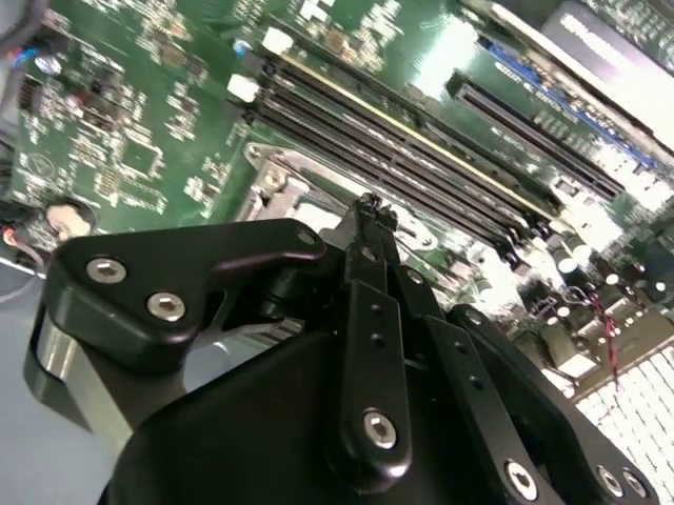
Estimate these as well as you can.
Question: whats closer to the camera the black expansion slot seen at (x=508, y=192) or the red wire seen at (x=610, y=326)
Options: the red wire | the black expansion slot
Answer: the black expansion slot

